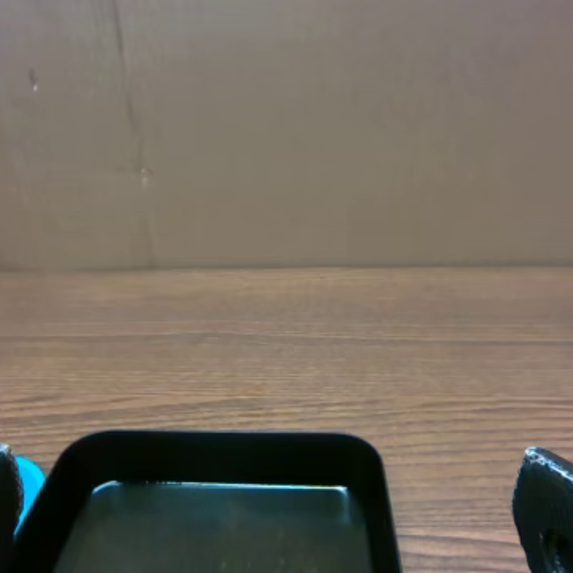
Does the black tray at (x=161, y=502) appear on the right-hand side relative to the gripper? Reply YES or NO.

NO.

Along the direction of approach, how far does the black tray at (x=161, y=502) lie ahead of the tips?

Approx. 159 mm.

